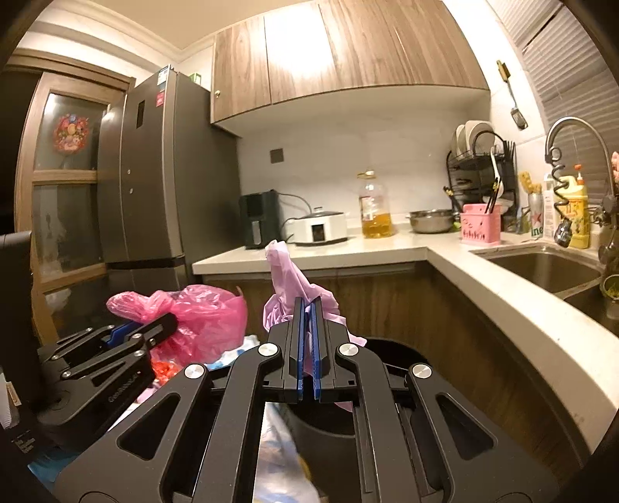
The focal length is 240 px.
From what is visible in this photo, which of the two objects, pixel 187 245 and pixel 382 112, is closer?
pixel 187 245

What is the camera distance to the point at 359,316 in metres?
0.858

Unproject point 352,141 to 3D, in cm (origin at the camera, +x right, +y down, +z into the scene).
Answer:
(27.1, -62.3, 128.2)

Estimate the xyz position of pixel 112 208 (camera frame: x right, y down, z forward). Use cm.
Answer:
(-105.6, -20.3, 94.4)

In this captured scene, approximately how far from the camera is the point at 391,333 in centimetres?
83.9

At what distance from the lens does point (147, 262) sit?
35.86 inches

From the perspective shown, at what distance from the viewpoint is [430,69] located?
0.790 metres

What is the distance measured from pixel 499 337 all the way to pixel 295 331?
40.7 centimetres

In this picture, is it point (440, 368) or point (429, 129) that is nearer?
point (440, 368)

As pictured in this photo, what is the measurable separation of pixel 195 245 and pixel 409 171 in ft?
4.003

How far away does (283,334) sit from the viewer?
94 mm

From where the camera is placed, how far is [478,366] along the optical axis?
346 millimetres

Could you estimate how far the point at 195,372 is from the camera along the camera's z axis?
0.065 metres

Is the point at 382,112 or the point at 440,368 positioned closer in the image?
the point at 440,368

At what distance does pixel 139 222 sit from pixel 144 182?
0.185 m

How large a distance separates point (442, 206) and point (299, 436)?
4.468 ft

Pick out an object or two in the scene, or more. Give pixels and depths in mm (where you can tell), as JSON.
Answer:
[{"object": "black bin", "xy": [391, 351], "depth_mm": 367}, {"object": "sink", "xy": [549, 267]}, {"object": "lilac plastic bag", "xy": [288, 278], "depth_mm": 125}, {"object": "kitchen counter", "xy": [503, 286], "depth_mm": 292}]

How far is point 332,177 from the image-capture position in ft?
4.393
